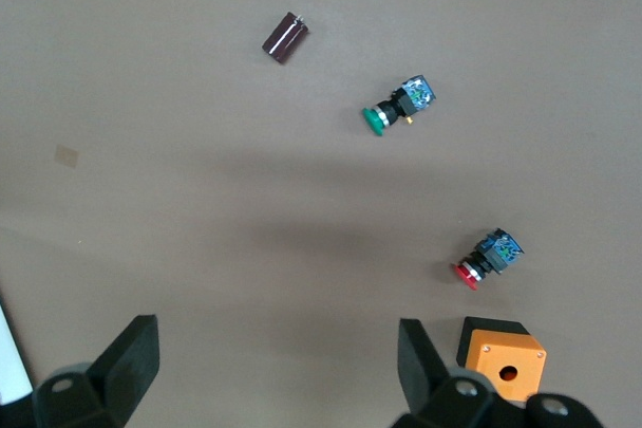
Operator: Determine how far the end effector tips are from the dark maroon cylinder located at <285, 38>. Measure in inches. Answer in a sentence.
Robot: The straight-line distance between the gripper tips and the dark maroon cylinder located at <285, 38> is 14.5 inches.
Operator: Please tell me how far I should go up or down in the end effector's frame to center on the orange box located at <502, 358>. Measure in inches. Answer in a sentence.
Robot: In the gripper frame, the vertical correction needed to align with the orange box located at <502, 358> is 7.5 inches down.
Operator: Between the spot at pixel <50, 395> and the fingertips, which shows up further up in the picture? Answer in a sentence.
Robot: The fingertips are further up in the picture.
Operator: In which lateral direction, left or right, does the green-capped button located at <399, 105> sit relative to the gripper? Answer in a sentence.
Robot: Horizontally, the green-capped button located at <399, 105> is offset from the gripper to the right.
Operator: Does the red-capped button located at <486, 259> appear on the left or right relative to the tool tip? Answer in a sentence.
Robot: In this image, the red-capped button located at <486, 259> sits on the gripper's right.
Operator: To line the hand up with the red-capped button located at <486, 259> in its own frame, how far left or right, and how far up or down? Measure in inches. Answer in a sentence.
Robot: To center the red-capped button located at <486, 259> on the tool axis, the gripper moves 9.2 inches to the right and 3.1 inches down.
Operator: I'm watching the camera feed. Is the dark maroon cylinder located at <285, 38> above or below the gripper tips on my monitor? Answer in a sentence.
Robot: The dark maroon cylinder located at <285, 38> appears above the gripper tips in the frame.
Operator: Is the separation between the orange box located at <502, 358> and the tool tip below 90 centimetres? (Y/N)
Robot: Y
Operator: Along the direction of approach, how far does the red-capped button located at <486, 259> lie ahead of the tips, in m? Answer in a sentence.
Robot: The red-capped button located at <486, 259> lies ahead of the gripper tips, along the gripper axis, by 0.329 metres.
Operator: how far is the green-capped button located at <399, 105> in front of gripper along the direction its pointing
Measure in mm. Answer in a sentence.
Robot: The green-capped button located at <399, 105> lies ahead of the gripper tips, along the gripper axis, by 316 millimetres.
